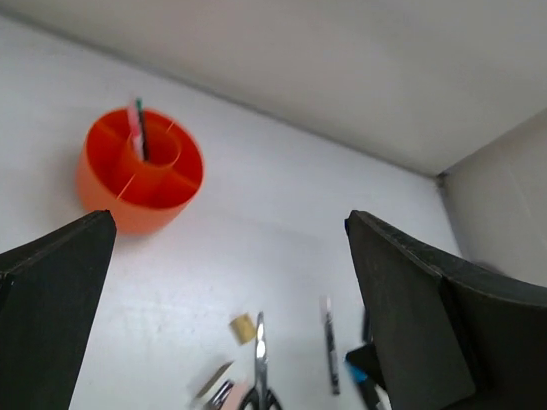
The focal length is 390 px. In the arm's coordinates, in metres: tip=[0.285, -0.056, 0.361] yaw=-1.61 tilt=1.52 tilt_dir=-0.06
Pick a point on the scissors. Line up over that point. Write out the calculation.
Scissors: at (261, 392)
Going straight down, the gripper lands at: (75, 367)
Error right in the picture ≈ 0.225 m
Error up in the picture ≈ -0.010 m
Picture right, in the arm's axes = (cos(yaw), sin(yaw)) = (cos(-1.61), sin(-1.61)) = (-0.039, -0.999)
Picture up, in the arm's axes = (-sin(yaw), cos(yaw)) = (0.999, -0.039)
Move = error right × picture right + error up × picture up = 0.225 × (-0.039, -0.999) + (-0.010) × (0.999, -0.039) = (-0.019, -0.224) m
Target = tip + move = (0.285, -0.056) + (-0.019, -0.224) = (0.266, -0.280) m
Length of the move = √((-0.019)² + (-0.224)²) = 0.225 m
Already lined up (within 0.02 m)? 0.225 ≥ 0.02, so no
